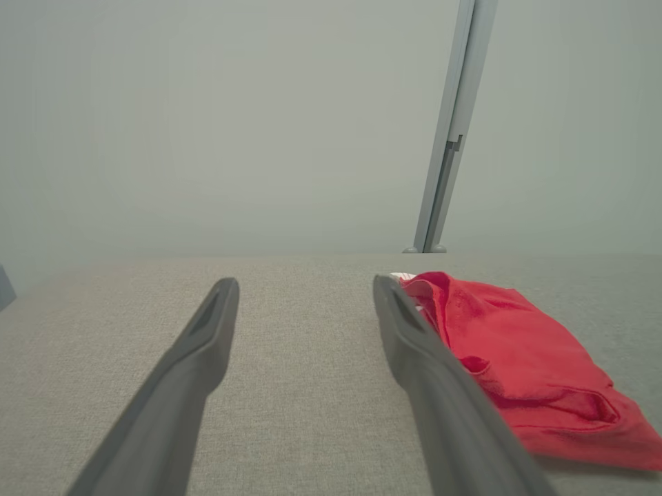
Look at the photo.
distance camera to pixel (214,309): 9 cm
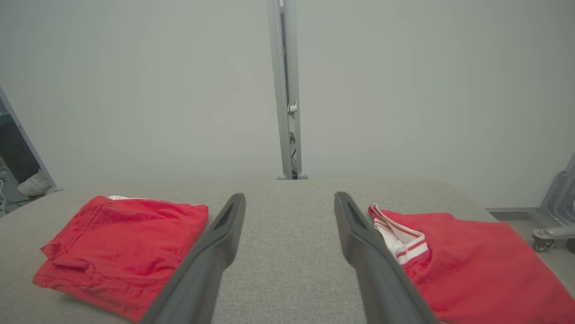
distance camera to pixel (454,85): 66 cm
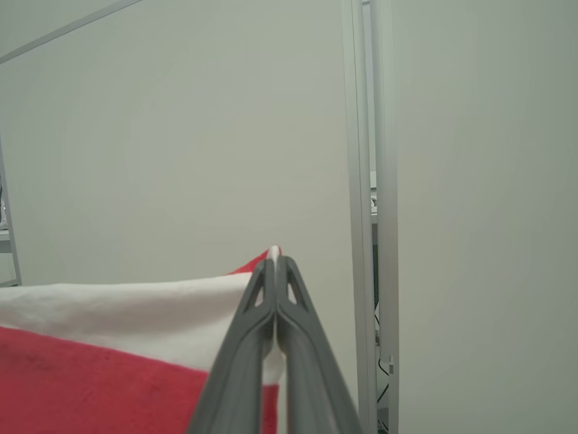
distance camera to pixel (442,186): 49 cm
